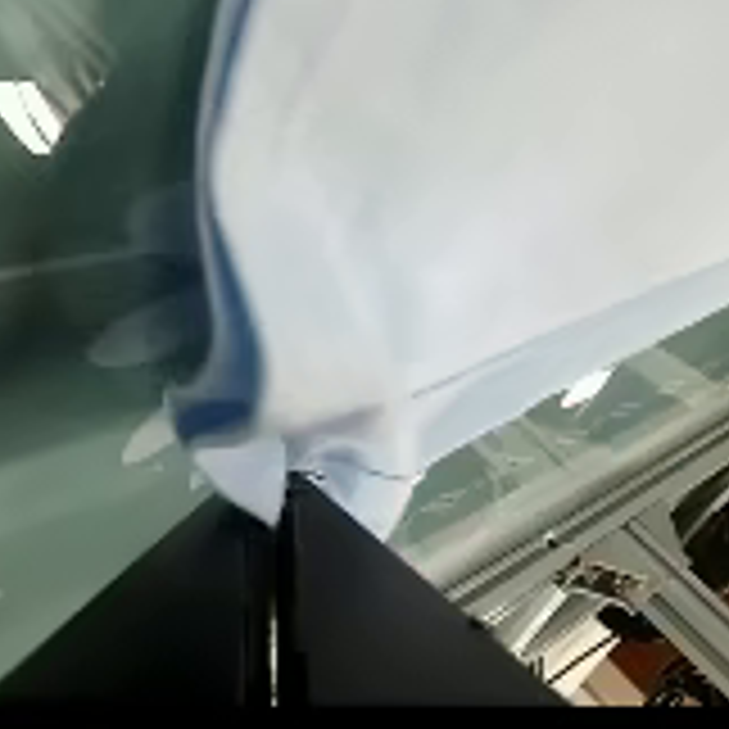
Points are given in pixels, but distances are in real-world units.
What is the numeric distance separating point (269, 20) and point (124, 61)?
1.6 cm

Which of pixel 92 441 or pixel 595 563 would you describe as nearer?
pixel 92 441

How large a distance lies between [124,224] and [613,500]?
1.236ft

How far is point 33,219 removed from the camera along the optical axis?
4.58 inches

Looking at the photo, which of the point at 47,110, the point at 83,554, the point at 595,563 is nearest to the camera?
the point at 47,110

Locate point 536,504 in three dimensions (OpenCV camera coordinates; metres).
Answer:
(0.060, 0.049, 0.384)

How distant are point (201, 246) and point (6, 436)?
3.6 centimetres

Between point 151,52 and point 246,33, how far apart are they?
0.40 inches

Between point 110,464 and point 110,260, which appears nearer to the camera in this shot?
point 110,260

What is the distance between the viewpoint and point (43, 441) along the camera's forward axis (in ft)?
0.479

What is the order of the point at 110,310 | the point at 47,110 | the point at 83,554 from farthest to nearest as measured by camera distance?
the point at 83,554
the point at 110,310
the point at 47,110

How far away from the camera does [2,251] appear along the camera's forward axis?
11.6 centimetres

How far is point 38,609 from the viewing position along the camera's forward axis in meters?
0.179

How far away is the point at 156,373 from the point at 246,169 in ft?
0.122

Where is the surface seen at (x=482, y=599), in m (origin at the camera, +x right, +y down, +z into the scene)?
(0.044, 0.088, 0.411)

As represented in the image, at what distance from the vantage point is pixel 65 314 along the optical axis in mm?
131

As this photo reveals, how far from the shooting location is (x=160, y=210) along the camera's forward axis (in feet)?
0.422

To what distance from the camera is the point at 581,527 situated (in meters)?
0.450

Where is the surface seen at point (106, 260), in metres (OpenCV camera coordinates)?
(-0.031, -0.013, 0.129)

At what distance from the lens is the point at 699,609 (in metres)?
0.465

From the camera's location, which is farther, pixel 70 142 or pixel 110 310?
pixel 110 310

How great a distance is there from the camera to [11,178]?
0.110 metres
